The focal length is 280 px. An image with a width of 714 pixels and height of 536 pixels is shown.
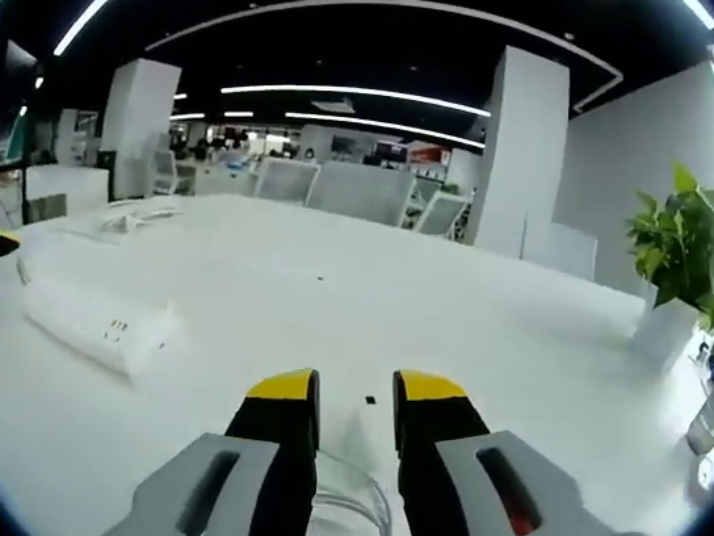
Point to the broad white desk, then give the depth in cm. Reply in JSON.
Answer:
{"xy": [372, 319], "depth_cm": 33.8}

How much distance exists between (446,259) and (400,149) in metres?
3.912

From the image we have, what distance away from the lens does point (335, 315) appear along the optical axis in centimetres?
33.0

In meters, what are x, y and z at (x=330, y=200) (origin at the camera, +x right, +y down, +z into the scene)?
(-0.112, -0.282, 1.141)

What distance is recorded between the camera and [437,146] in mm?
4000

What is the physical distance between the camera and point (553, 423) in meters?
0.191

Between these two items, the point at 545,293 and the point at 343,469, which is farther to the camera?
the point at 545,293

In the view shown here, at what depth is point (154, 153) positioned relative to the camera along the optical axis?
8.531 ft

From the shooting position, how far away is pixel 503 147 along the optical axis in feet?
6.015

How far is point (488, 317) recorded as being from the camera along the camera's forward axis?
40.6 centimetres

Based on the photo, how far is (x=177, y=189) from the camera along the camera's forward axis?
2.685 meters

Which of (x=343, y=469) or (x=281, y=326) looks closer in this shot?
(x=343, y=469)

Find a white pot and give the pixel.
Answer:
(664, 333)

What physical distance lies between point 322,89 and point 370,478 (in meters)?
4.805

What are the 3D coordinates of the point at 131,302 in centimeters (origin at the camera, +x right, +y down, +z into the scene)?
(-25.0, 4.3, 23.6)

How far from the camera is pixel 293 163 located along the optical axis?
1.709 m

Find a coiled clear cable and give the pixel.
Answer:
(339, 523)

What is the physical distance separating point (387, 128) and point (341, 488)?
4657mm

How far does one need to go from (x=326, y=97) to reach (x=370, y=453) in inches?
190.35

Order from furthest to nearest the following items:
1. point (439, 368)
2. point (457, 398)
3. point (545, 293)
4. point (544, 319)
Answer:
point (545, 293), point (544, 319), point (439, 368), point (457, 398)
